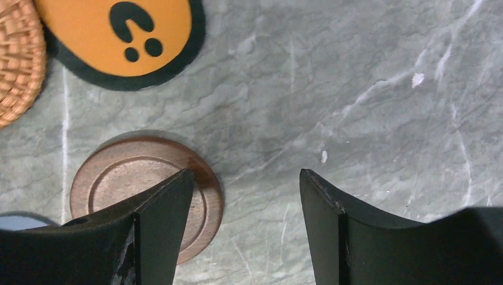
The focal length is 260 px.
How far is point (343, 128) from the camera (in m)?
0.163
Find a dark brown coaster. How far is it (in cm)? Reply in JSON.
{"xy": [137, 161], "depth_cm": 15.2}
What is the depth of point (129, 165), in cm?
15.2
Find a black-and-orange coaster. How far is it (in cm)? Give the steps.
Pixel: (126, 44)
Edges: (48, 45), (201, 45)
Size in the image = 201 - 48 = 153 px
Physical size ~ 7.8 cm
Distance from the camera = focal length * physical size / size in the image = 260 * 7.8 / 153 = 13.3 cm
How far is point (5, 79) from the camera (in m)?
0.128
